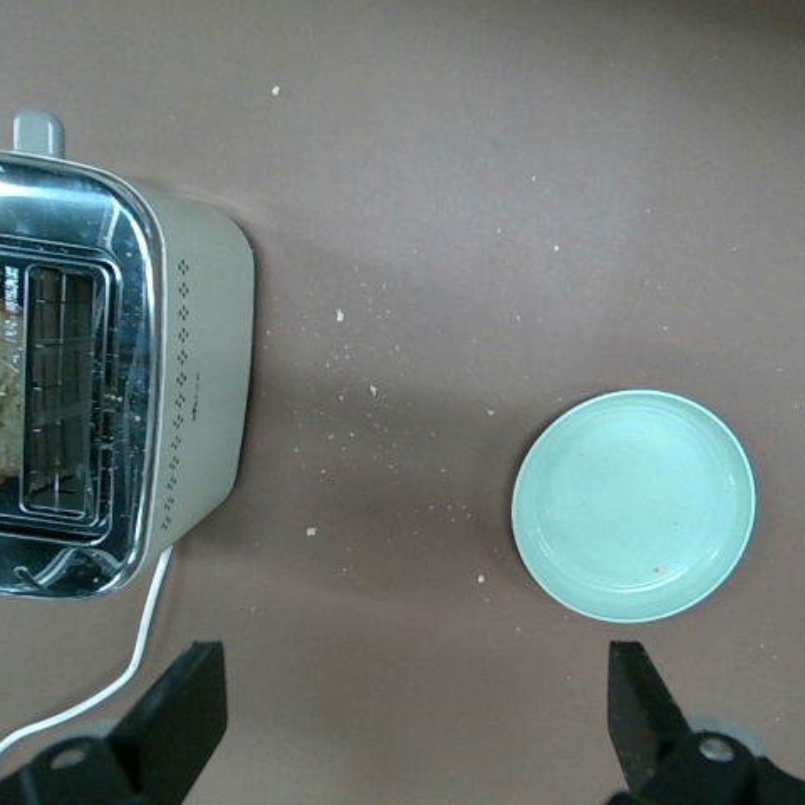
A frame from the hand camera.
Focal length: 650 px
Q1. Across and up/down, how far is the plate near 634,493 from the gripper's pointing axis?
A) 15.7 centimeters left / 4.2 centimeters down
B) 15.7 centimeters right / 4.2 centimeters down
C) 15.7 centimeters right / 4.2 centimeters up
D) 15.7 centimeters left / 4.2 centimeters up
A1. B) 15.7 centimeters right / 4.2 centimeters down

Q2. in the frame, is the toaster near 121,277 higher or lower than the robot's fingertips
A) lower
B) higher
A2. B) higher

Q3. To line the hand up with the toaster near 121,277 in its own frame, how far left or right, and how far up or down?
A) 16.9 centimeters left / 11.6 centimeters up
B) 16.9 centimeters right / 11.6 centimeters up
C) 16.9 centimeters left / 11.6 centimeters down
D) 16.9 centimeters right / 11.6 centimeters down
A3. A) 16.9 centimeters left / 11.6 centimeters up

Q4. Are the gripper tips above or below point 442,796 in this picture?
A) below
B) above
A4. B) above

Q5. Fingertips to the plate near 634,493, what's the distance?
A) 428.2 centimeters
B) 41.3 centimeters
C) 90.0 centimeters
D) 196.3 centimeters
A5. B) 41.3 centimeters

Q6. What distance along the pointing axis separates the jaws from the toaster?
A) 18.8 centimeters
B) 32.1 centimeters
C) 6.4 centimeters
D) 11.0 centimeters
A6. A) 18.8 centimeters

